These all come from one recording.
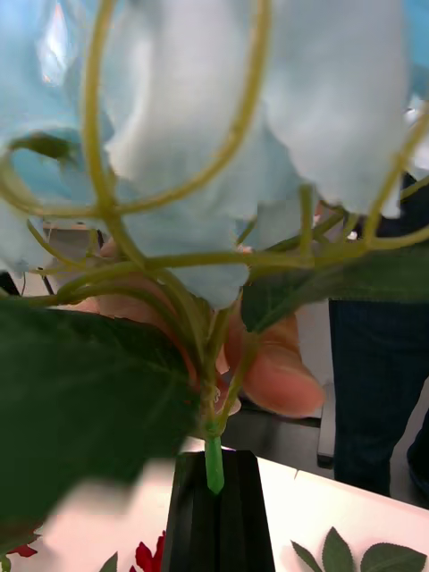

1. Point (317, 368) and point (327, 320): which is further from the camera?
Looking at point (317, 368) and point (327, 320), the one further back is point (327, 320).
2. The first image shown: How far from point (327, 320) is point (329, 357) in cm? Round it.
The actual distance between point (329, 357) and point (327, 320) is close to 31 centimetres.
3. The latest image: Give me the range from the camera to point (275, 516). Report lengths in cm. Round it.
The picture puts point (275, 516) at a depth of 43 centimetres.
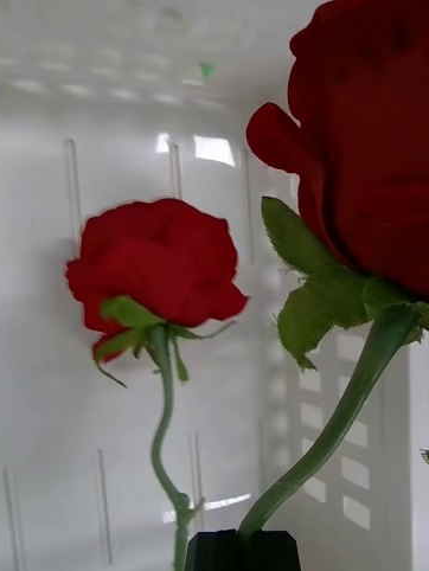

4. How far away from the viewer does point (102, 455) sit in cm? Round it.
Looking through the camera, point (102, 455) is about 27 centimetres away.
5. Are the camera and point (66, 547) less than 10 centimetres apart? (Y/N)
N
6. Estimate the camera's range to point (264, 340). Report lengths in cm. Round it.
Seen from the camera, point (264, 340) lies at a depth of 31 centimetres.
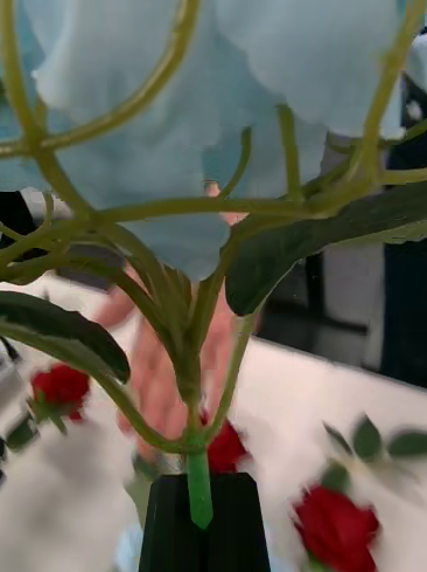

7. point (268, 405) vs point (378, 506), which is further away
As for point (268, 405) and point (378, 506), the farther away is point (268, 405).
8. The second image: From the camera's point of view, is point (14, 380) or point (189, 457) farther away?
Ranking point (189, 457) and point (14, 380) by depth, the farther comes out as point (189, 457).
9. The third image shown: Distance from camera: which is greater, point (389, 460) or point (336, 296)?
Between point (389, 460) and point (336, 296), the one lying at greater depth is point (336, 296).
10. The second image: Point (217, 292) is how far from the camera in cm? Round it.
The distance between the lens and point (217, 292) is 23 centimetres.
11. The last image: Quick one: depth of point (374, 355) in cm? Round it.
From where the picture was taken, point (374, 355) is about 146 centimetres away.
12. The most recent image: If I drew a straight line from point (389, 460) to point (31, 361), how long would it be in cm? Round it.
A string stretched from point (389, 460) to point (31, 361) would measure 54 centimetres.
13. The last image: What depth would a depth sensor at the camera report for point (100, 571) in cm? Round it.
Relative to the camera, point (100, 571) sits at a depth of 50 centimetres.
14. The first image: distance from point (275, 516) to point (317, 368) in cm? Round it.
Measured point to point, point (275, 516) and point (317, 368) are 130 centimetres apart.
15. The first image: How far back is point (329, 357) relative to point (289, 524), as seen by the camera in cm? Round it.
The depth of point (329, 357) minus the depth of point (289, 524) comes out to 128 centimetres.
